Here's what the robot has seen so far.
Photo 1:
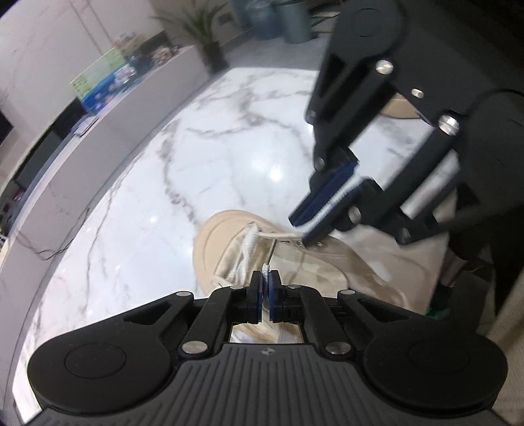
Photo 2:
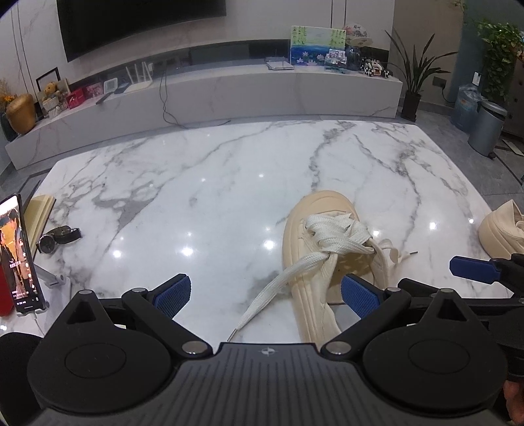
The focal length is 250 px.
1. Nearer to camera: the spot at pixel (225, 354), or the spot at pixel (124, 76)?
spot at pixel (225, 354)
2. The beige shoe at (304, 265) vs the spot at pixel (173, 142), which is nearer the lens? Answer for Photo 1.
beige shoe at (304, 265)
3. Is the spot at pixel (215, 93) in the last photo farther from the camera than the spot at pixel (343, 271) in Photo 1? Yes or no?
Yes
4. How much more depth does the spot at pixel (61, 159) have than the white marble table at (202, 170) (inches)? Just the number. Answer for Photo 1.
23.5
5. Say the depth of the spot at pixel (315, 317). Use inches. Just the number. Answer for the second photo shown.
8.2
